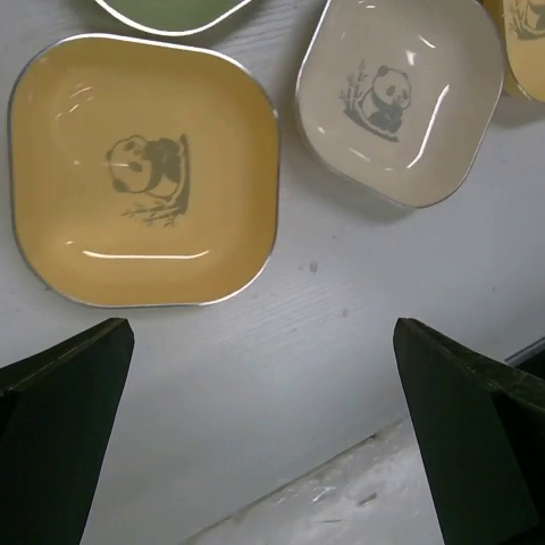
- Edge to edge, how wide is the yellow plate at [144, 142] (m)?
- About 0.144m
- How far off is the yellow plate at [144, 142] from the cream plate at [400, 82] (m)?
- About 0.187m
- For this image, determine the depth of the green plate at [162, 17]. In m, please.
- About 0.259m
